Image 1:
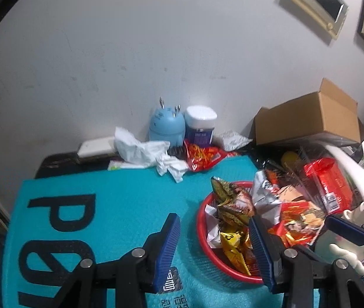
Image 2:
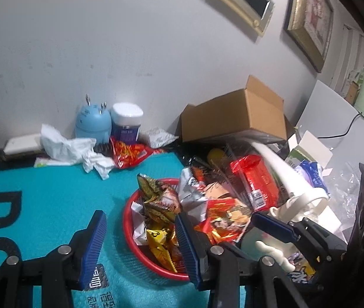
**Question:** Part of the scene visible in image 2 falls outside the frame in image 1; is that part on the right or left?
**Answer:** Right

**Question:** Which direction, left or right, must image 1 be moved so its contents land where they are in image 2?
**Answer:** Left

